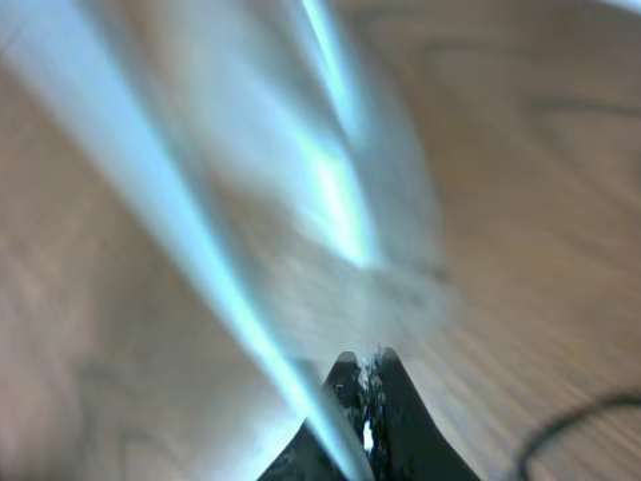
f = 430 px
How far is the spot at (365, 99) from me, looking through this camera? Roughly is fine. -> 40 cm
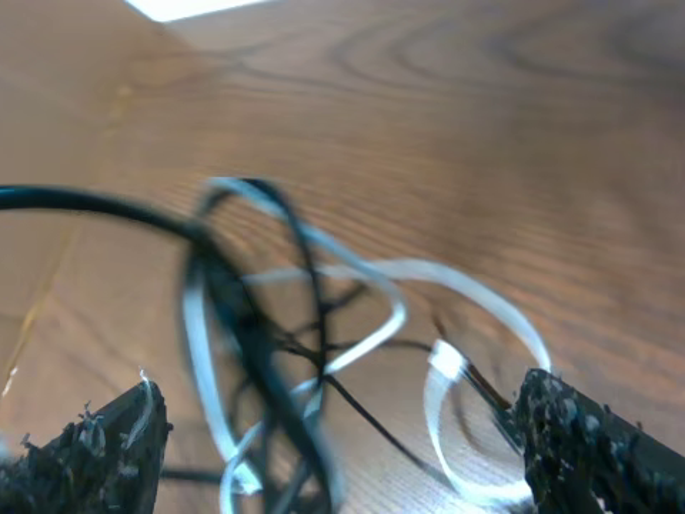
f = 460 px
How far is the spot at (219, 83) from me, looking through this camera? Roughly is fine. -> 67 cm
